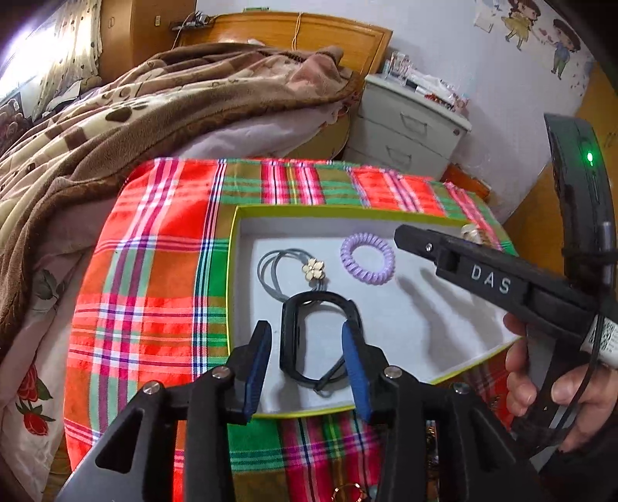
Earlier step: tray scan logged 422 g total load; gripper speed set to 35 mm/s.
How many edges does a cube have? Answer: Twelve.
By what amount is the point at (290, 61) deeper than the brown blanket seen at (135, 108)? No need to be exact. Answer: 273 mm
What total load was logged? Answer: The logged total load was 422 g.
Estimate depth: the plaid cloth seen at (154, 270). No need to be exact. Answer: 162 mm
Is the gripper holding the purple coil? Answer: No, it isn't.
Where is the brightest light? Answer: At the upper left.
Find the distance between the cream flower charm seen at (314, 268) and the camera. No need to be exact. Answer: 177 mm
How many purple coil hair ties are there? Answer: One.
